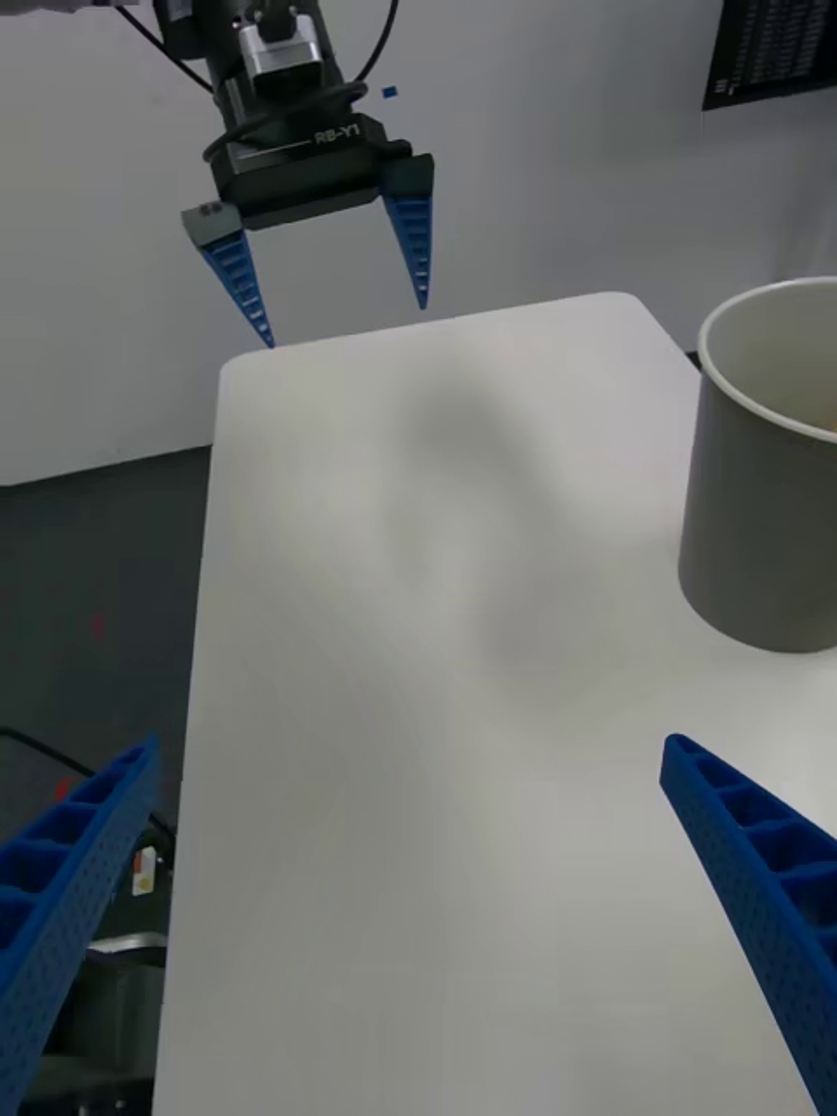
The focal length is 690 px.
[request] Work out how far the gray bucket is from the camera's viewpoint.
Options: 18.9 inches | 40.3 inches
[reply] 18.9 inches
